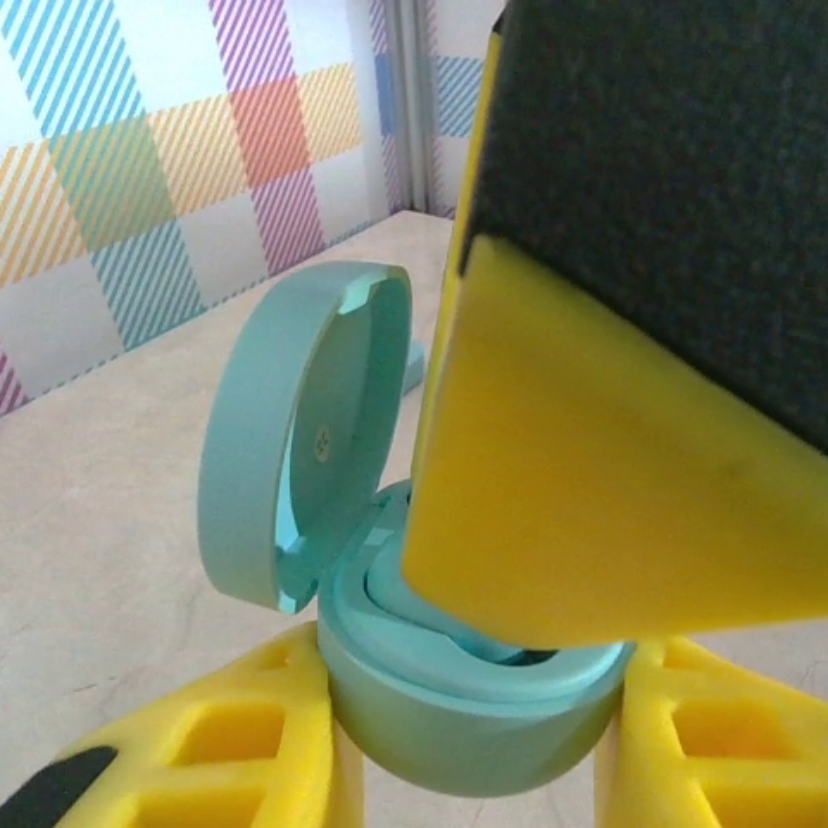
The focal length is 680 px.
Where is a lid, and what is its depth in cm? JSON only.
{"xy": [313, 482], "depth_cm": 9.9}
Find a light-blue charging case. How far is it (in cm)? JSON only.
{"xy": [466, 715], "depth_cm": 6.5}
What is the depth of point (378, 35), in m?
0.754
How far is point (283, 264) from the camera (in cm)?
72.5
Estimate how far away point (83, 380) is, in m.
0.530
